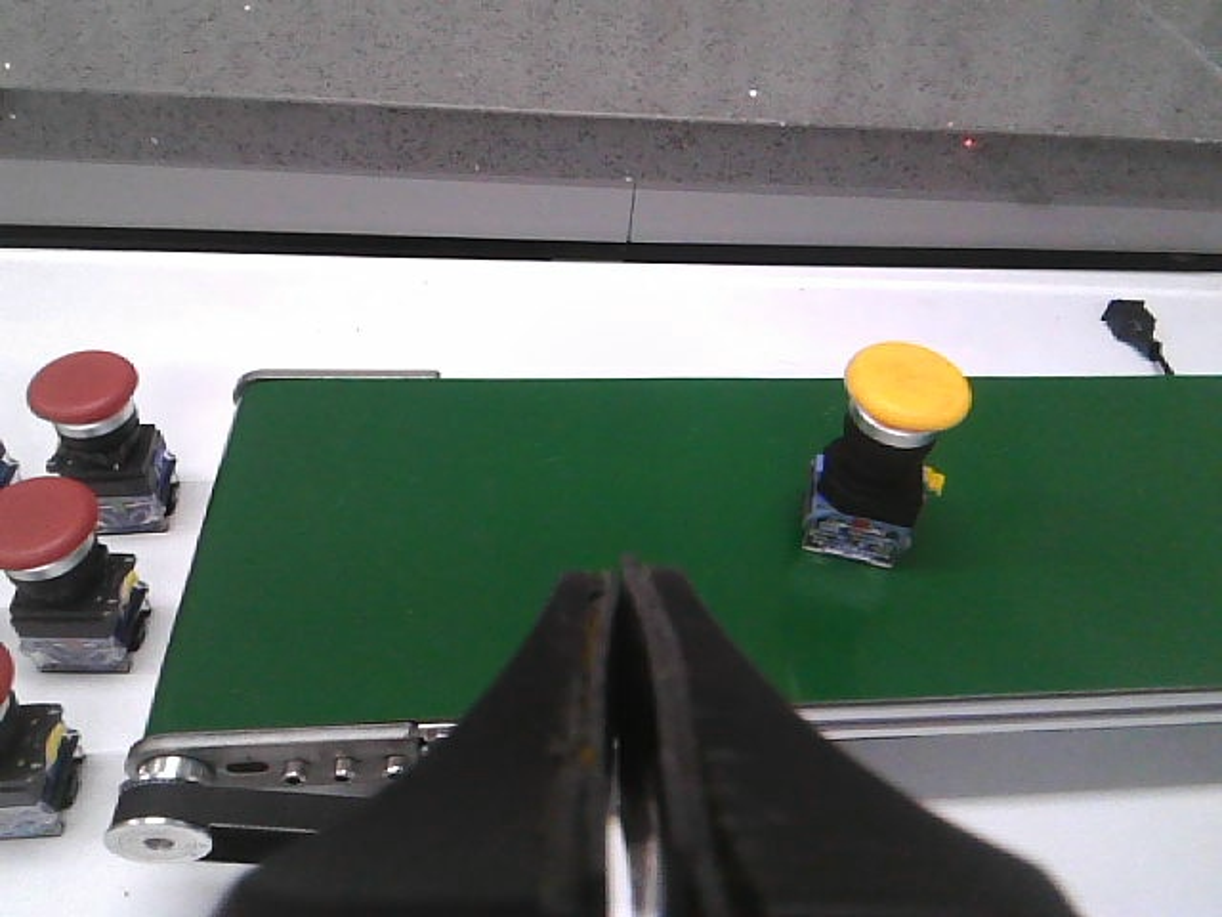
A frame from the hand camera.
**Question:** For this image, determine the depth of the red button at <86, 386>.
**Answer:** approximately 35.4 cm

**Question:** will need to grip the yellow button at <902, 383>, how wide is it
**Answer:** approximately 3.7 cm

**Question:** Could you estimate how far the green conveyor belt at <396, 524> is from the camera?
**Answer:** approximately 32.8 cm

